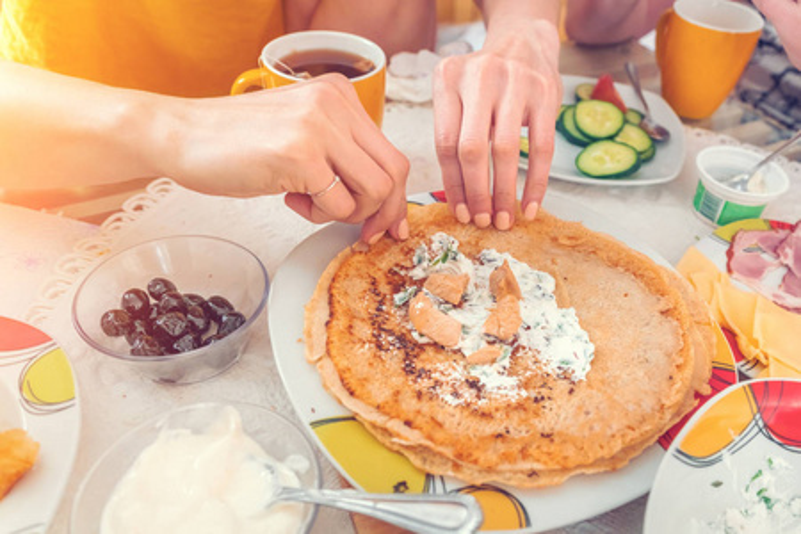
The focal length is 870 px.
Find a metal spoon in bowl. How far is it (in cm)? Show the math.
Location: (647, 116)
Opposite edges: (627, 61), (659, 139)
Size in pixels = √((659 - 627)² + (139 - 61)²) = 84 px
Physical size ≈ 7.2 cm
Distance = focal length · physical size / size in pixels = 870 · 7.2 / 84 = 74.6 cm
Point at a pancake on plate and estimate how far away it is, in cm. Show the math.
Location: (508, 347)
Opposite edges: (305, 330), (711, 369)
Size in pixels = √((711 - 305)² + (369 - 330)²) = 408 px
Physical size ≈ 24.3 cm
Distance = focal length · physical size / size in pixels = 870 · 24.3 / 408 = 51.8 cm
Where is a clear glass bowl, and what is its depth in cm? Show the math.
Location: (189, 278)
Opposite edges: (73, 314), (267, 287)
Size in pixels = √((267 - 73)² + (314 - 287)²) = 196 px
Physical size ≈ 12.6 cm
Distance = focal length · physical size / size in pixels = 870 · 12.6 / 196 = 55.9 cm
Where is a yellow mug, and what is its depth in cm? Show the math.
Location: (321, 41)
Opposite edges: (242, 73), (385, 72)
Size in pixels = √((385 - 242)² + (73 - 72)²) = 143 px
Physical size ≈ 10.3 cm
Distance = focal length · physical size / size in pixels = 870 · 10.3 / 143 = 62.7 cm
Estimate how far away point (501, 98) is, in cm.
59.6
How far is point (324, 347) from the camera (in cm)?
50.8
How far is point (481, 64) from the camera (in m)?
0.60
